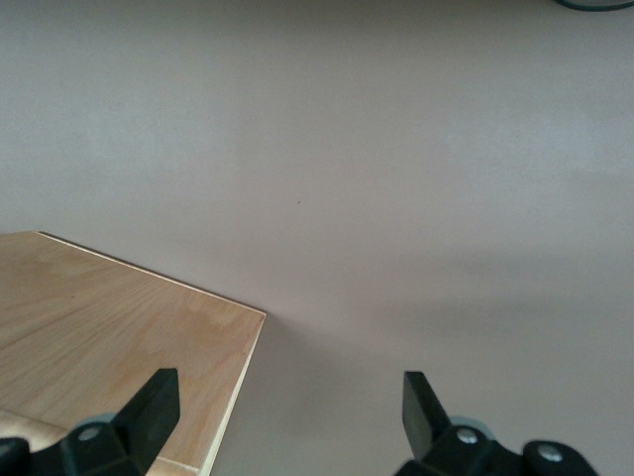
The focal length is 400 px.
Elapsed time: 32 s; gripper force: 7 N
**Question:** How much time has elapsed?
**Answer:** The elapsed time is 32 s.

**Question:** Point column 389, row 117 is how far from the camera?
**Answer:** 0.532 m

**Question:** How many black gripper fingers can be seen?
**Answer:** Two

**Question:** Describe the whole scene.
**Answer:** A plain, pale grey surface fills most of the view, with soft shadows across it. A light brown wooden object with straight edges is at the lower left, and black gripper fingers reach in from the bottom. A small part of something dark and curved shows at the top right corner.

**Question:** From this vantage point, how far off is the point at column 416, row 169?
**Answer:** 0.544 m

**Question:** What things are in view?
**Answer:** A wooden object, a plain grey surface, black gripper fingers and a bit of a dark curved object

